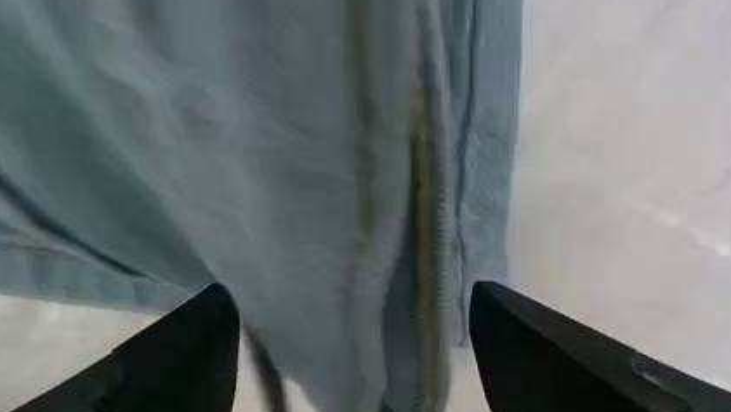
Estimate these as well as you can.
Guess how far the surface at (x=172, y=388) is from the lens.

6.7 cm

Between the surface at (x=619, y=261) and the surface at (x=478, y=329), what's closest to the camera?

the surface at (x=478, y=329)

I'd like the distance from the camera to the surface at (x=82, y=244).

15.4 cm

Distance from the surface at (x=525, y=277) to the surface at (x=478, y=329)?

5.8 cm

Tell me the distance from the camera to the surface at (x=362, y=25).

14.9 cm

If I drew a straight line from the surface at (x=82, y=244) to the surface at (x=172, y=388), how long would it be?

10.6 cm

